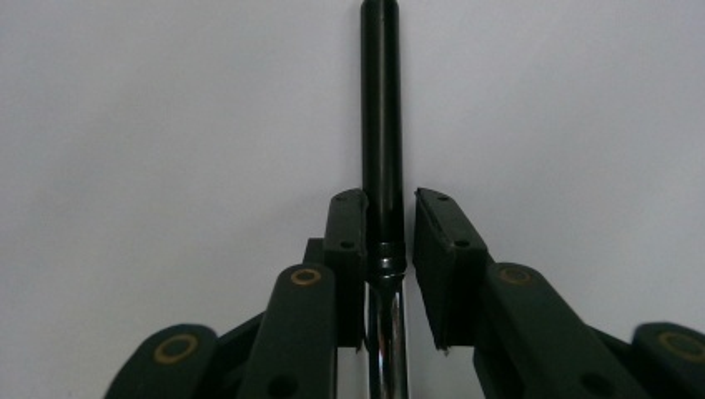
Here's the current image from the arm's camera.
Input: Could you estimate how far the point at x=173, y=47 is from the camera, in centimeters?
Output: 12 centimeters
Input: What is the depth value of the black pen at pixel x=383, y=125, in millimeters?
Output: 90 millimeters
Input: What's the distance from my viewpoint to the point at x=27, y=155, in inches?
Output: 4 inches
